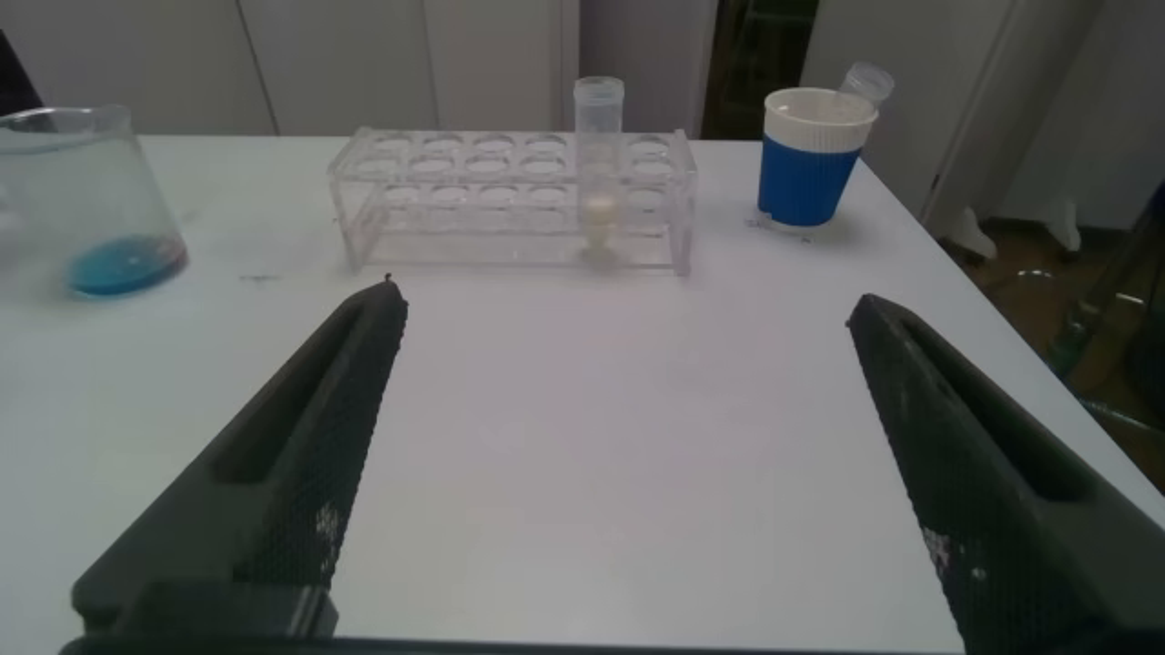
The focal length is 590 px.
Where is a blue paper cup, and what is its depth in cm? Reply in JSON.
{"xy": [798, 161], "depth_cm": 41.7}
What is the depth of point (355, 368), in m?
0.101
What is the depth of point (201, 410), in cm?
31.5
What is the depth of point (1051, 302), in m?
1.548
